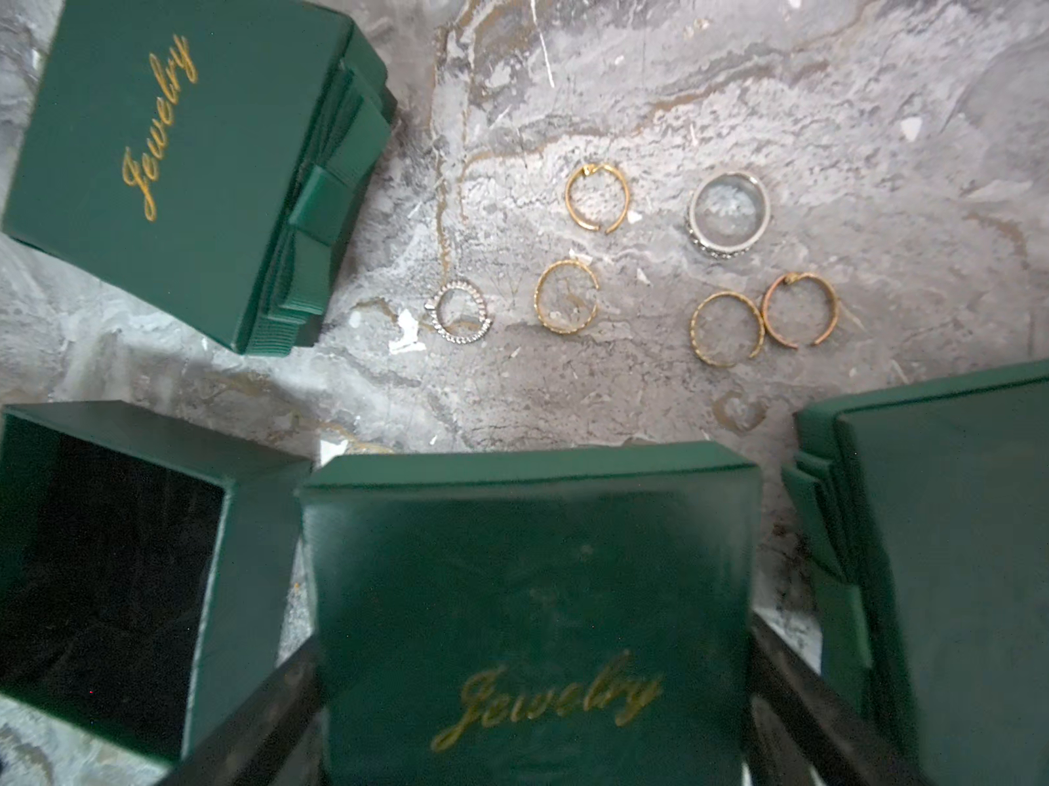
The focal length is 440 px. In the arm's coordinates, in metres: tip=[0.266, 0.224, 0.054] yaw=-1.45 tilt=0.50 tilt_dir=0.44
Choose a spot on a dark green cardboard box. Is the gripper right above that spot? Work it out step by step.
Dark green cardboard box: at (141, 533)
Where the gripper would land: (573, 563)
Gap right in the image ≈ -0.150 m
Gap up in the image ≈ 0.004 m
Image right, in the arm's axes = (cos(yaw), sin(yaw)) = (cos(-1.45), sin(-1.45)) = (0.121, -0.993)
Image up, in the arm's axes = (-sin(yaw), cos(yaw)) = (0.993, 0.121)
Move = gap right × image right + gap up × image up = -0.150 × (0.121, -0.993) + 0.004 × (0.993, 0.121) = (-0.014, 0.149) m
New position = tip + move = (0.266, 0.224) + (-0.014, 0.149) = (0.252, 0.373) m
Length of the move = √((-0.014)² + 0.149²) = 0.150 m
Lined up (within 0.02 m)? 0.150 ≥ 0.02, so no
